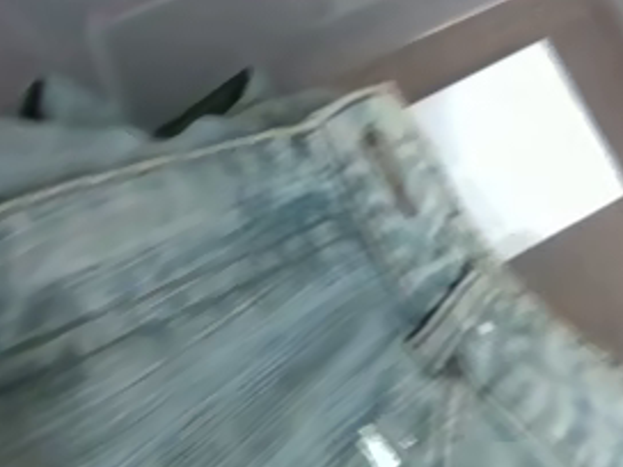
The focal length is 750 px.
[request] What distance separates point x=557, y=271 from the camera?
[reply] ~28.7 cm
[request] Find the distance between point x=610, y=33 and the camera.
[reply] ~30.9 cm
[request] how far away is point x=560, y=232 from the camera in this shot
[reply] ~29.0 cm
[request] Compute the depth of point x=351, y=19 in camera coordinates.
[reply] ~30.0 cm
